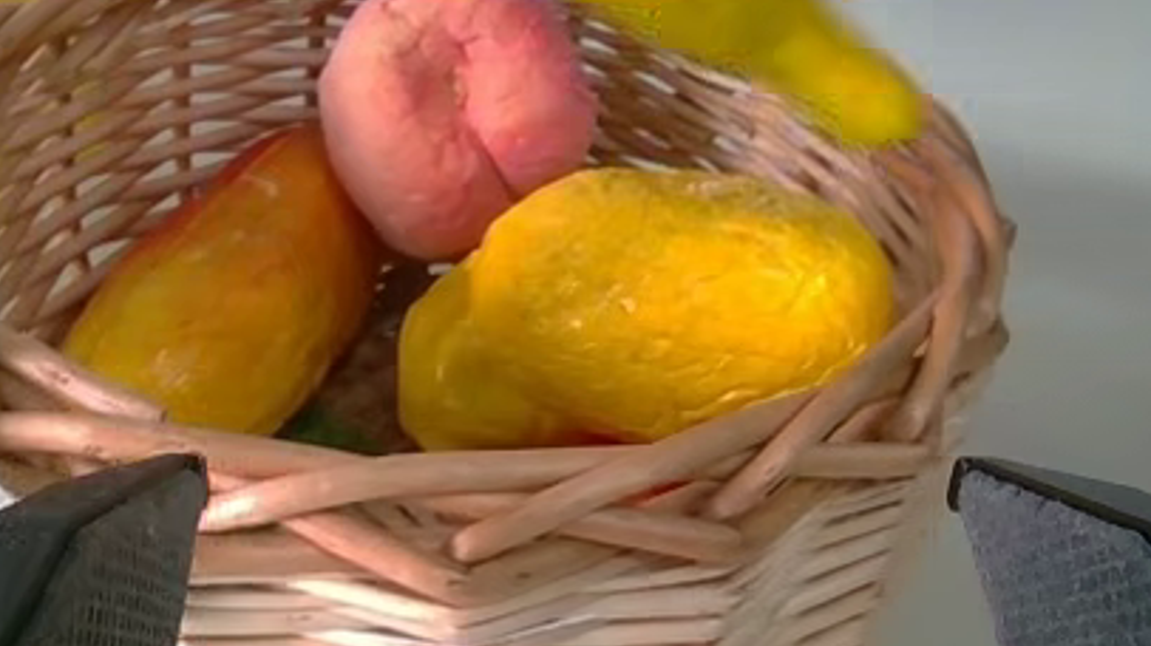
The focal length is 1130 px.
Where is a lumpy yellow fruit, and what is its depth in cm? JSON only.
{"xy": [667, 298], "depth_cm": 18.7}
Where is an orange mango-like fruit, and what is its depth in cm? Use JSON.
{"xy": [242, 287], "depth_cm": 24.9}
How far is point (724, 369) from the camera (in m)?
0.187
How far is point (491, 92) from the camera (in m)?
0.241
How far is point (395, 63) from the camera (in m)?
0.240
